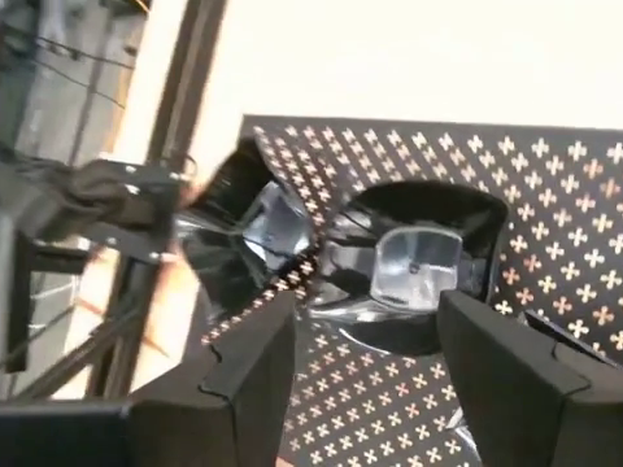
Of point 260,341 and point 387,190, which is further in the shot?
point 387,190

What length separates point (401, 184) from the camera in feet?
0.658

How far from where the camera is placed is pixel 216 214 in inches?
11.75

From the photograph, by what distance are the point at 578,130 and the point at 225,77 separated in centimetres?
47.7

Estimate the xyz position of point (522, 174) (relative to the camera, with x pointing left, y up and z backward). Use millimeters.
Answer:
(-103, 29, -199)

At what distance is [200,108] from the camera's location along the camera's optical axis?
0.587 meters

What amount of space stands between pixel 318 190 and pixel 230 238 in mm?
73

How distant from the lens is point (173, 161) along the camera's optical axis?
58.0 cm

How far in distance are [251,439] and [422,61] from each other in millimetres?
398

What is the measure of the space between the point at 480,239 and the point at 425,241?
0.085 feet

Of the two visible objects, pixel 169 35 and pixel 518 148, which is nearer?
pixel 518 148

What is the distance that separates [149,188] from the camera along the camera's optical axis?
0.553 m

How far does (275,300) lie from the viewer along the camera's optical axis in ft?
0.326

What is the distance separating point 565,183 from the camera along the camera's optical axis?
0.187m

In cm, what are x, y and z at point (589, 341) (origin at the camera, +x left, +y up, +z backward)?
(-11.9, -4.6, -17.2)

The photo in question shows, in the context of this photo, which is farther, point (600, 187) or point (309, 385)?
point (309, 385)

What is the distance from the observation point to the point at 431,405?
0.676ft
